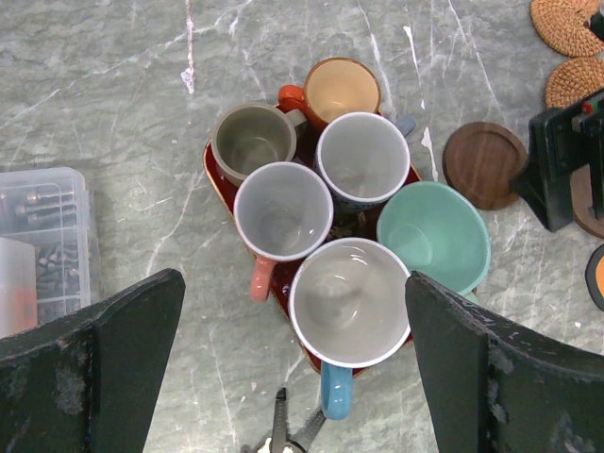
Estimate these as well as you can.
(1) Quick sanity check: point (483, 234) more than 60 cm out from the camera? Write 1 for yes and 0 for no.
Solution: 0
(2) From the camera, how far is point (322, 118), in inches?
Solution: 13.0 in.
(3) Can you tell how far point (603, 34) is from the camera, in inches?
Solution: 9.9 in.
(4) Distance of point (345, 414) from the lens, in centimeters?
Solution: 26.5 cm.
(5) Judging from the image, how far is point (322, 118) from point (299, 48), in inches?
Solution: 4.6 in.
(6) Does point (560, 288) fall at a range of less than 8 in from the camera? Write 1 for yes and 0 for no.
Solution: 0
